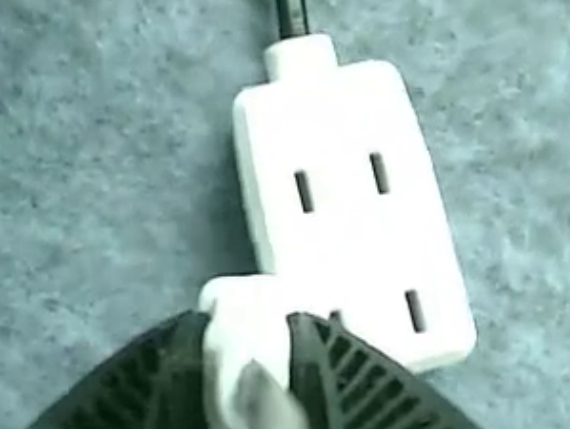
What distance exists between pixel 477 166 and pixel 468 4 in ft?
0.11

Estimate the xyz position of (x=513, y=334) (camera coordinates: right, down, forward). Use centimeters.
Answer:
(4.3, 2.3, 16.3)

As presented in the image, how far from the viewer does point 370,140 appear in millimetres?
146

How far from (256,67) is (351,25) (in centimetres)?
2.1

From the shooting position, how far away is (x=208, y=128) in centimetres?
16.1

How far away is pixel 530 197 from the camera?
16.5cm

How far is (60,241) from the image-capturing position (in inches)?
6.19

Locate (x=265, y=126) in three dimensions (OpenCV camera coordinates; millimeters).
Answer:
(-3, -15, 144)

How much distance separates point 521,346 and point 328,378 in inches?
2.53

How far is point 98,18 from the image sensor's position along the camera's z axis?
0.16 meters

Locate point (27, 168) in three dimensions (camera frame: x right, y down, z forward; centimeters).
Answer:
(-4.6, -0.8, 15.7)

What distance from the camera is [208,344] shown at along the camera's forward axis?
0.12 metres

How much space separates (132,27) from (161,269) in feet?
0.15

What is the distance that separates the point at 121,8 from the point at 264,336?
7.3 cm

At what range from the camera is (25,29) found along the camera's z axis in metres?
0.16

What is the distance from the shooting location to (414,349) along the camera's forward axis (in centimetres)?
14.3

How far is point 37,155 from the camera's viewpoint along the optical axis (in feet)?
0.51
